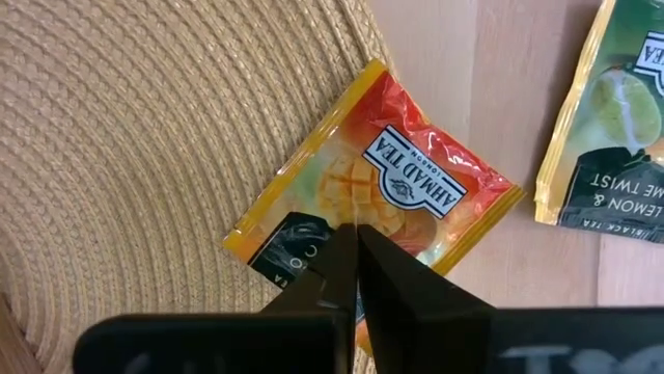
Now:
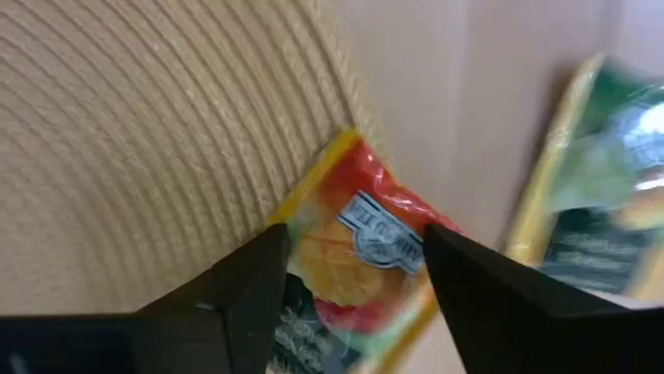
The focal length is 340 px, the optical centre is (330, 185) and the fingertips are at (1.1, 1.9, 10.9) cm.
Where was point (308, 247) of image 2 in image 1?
[330, 187]
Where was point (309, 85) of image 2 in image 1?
[324, 34]
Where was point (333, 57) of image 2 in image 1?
[345, 5]
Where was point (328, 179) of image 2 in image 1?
[353, 115]
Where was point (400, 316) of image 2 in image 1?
[428, 251]
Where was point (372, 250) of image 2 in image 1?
[398, 191]
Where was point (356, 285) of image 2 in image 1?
[380, 222]
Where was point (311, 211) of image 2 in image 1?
[335, 149]
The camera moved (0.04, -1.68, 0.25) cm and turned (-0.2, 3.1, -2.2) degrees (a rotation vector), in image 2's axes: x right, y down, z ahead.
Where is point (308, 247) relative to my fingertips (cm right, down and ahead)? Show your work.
Same point in image 1: (330, 187)
Lens distortion: small
With the camera's turn undone = (330, 187) rotated by (0.2, -3.1, 2.2) degrees = (312, 185)
Disparity in y = 185 - 247 = -62 px
Pixels from centre = 185 - 185 = 0 px
Depth = (focal length * move down - pixels from centre * move ahead) / disparity = (340 * (-1.68) - 0 * 0.25) / (-62) = (-571.2 - 0) / (-62) = -571.2 / (-62) = 9.2 cm
Right of the camera = (x - centre x) * depth / focal length = (308 - 330) * 9.2 / 340 = -0.6 cm
Down from the camera = (y - centre y) * depth / focal length = (247 - 185) * 9.2 / 340 = 1.7 cm
From the fingertips = (right, down, depth) - fingertips = (-0.6, 1.7, 9.2) - (1.1, 1.9, 10.9) = (-1.7, -0.2, -1.7) cm
Would the fingertips close on that exact spot? yes
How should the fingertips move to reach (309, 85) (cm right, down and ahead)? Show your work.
Same point in image 1: (324, 34)
Lens distortion: small
With the camera's turn undone = (324, 34) rotated by (0.2, -3.1, 2.2) degrees = (311, 32)
Disparity in y = 32 - 85 = -53 px
Pixels from centre = 32 - 185 = -153 px
Depth = (focal length * move down - pixels from centre * move ahead) / disparity = (340 * (-1.68) - (-153) * 0.25) / (-53) = (-571.2 - (-38.25)) / (-53) = -532.95 / (-53) = 10.1 cm
Right of the camera = (x - centre x) * depth / focal length = (309 - 330) * 10.1 / 340 = -0.6 cm
Down from the camera = (y - centre y) * depth / focal length = (85 - 185) * 10.1 / 340 = -3.0 cm
From the fingertips = (right, down, depth) - fingertips = (-0.6, -3.0, 10.1) - (1.1, 1.9, 10.9) = (-1.7, -4.9, -0.8) cm
Would the fingertips close on that exact spot? no
